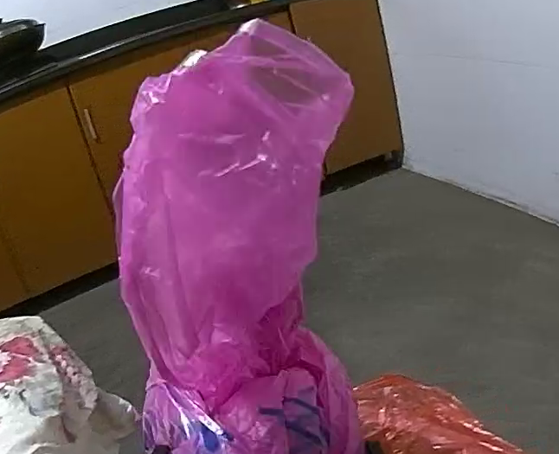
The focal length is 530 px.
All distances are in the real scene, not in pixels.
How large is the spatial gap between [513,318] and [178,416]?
1.205 meters

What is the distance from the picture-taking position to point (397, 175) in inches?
83.45

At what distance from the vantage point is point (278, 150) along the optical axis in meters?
0.099

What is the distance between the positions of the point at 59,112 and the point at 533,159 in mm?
1482

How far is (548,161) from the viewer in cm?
145.9

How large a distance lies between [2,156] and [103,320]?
63.2 centimetres

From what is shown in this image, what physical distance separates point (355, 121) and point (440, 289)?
915 millimetres

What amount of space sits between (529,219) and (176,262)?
66.60 inches

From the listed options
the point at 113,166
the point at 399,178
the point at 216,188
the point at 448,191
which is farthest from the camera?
the point at 399,178

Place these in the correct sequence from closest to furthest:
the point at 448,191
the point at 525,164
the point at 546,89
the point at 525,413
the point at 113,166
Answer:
the point at 525,413
the point at 546,89
the point at 525,164
the point at 113,166
the point at 448,191

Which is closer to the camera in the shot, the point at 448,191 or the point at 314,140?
the point at 314,140

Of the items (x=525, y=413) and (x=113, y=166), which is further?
(x=113, y=166)

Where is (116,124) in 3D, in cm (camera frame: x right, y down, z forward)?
(-52.9, -34.9, 168.6)

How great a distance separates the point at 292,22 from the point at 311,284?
955mm

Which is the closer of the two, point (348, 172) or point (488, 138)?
point (488, 138)

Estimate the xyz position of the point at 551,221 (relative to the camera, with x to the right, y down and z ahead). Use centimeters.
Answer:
(84.9, -4.5, 152.4)

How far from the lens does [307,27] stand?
1.842 meters

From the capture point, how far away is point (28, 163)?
1592 mm

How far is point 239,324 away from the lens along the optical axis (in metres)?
0.099

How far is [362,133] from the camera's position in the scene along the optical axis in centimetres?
206.6

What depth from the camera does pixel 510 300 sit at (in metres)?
1.219

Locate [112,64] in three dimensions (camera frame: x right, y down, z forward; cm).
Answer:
(-52.9, -54.4, 162.5)

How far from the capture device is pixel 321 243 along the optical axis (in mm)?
1708
